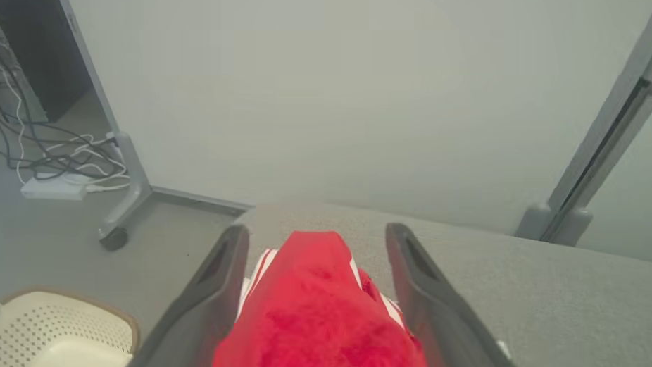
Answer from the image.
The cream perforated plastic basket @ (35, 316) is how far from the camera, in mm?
about 610 millimetres
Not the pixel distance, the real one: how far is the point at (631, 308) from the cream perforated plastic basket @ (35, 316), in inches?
about 35.9 inches
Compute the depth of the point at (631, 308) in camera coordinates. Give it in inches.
about 13.1 inches
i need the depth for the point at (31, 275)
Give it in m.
about 0.794 metres
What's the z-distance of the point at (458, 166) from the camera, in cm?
about 66.2 centimetres
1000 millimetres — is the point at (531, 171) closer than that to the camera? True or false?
true
